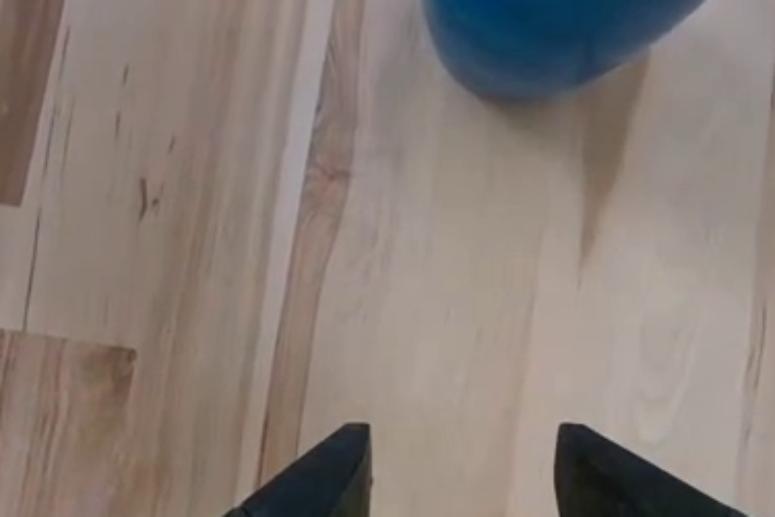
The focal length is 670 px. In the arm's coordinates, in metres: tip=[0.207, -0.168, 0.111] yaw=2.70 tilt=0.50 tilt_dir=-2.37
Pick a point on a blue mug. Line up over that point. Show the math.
Blue mug: at (561, 19)
Spot straight below the gripper: (377, 435)
Offset right in the image ≈ 0.036 m
Offset up in the image ≈ 0.107 m
Image right, in the arm's axes = (cos(yaw), sin(yaw)) = (cos(2.70), sin(2.70)) = (-0.904, 0.427)
Image up, in the arm's axes = (-sin(yaw), cos(yaw)) = (-0.427, -0.904)
Move = offset right × image right + offset up × image up = 0.036 × (-0.904, 0.427) + 0.107 × (-0.427, -0.904) = (-0.078, -0.081) m
Goal = tip + move = (0.207, -0.168) + (-0.078, -0.081) = (0.129, -0.249) m
Length of the move = √((-0.078)² + (-0.081)²) = 0.112 m
Lined up already (within 0.02 m)? 0.112 ≥ 0.02, so no
